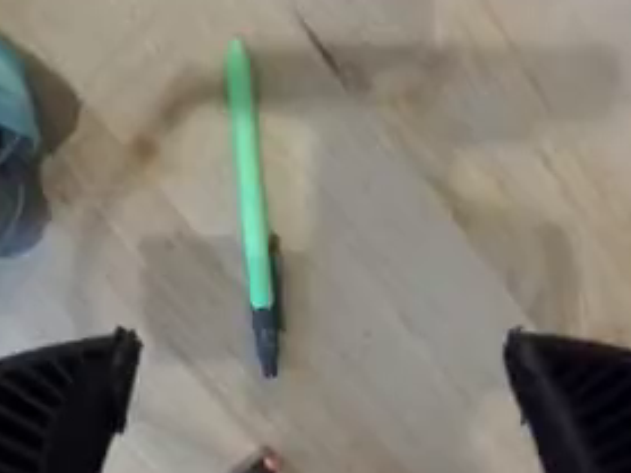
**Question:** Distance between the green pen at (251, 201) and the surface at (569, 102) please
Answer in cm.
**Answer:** 14.5 cm.

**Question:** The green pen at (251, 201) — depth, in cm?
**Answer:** 35.6 cm.

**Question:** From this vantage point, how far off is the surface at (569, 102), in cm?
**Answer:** 36.3 cm.

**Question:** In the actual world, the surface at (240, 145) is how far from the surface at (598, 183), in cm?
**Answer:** 16.0 cm.

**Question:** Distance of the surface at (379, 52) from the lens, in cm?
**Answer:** 35.4 cm.

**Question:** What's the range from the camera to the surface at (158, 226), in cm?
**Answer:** 36.1 cm.

